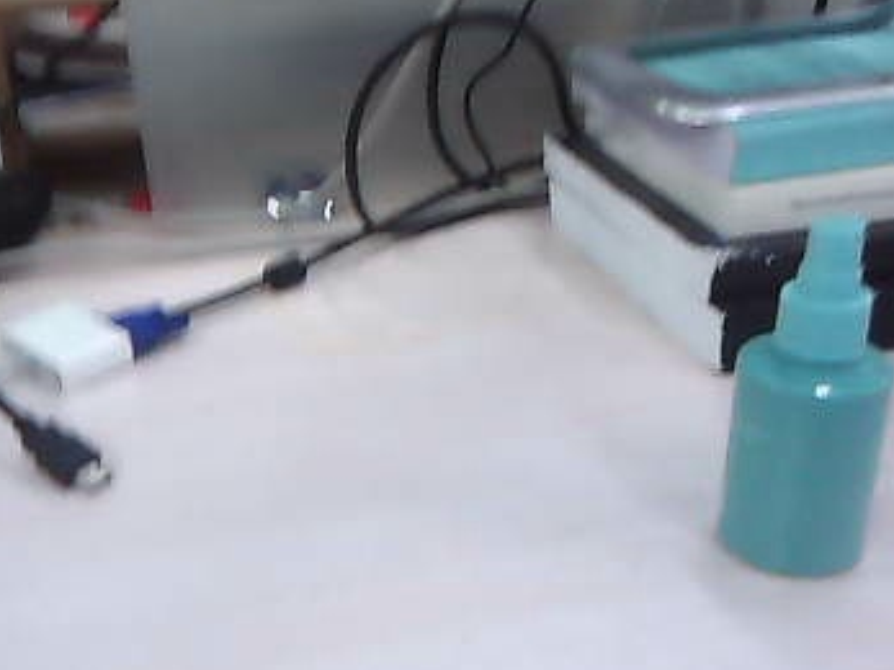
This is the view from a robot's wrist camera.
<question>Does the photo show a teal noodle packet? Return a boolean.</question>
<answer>false</answer>
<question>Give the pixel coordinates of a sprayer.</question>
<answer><807, 426></answer>
